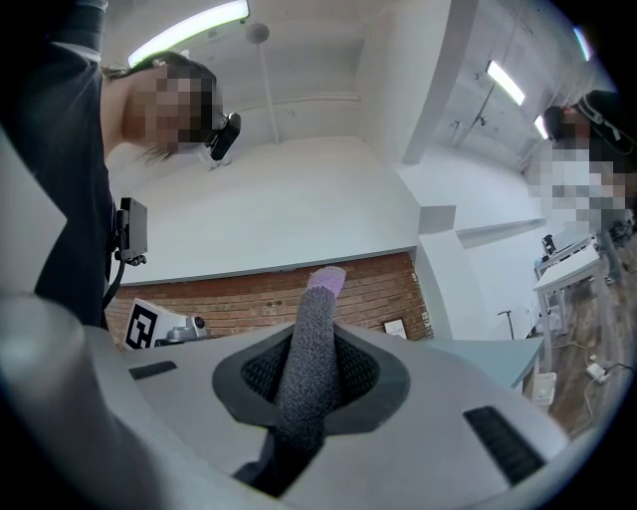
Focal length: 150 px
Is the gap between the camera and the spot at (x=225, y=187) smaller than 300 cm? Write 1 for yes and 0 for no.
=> 1
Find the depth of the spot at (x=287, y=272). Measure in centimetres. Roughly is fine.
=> 111 cm
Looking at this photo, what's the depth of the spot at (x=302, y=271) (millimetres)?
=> 1111 mm
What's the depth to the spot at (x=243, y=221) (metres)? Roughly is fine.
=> 1.16 m
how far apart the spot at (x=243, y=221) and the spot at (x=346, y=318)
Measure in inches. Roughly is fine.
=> 43 in
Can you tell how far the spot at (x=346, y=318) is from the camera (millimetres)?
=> 958 mm
